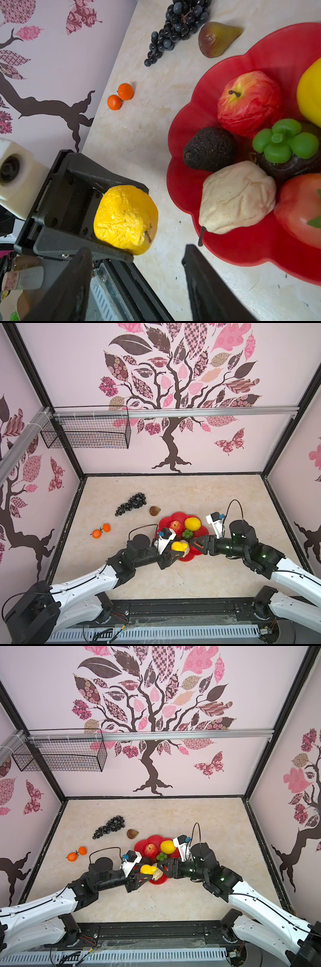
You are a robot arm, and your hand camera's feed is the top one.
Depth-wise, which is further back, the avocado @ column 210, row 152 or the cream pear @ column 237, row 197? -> avocado
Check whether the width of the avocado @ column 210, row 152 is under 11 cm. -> Yes
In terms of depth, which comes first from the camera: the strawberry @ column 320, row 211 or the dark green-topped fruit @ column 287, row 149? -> strawberry
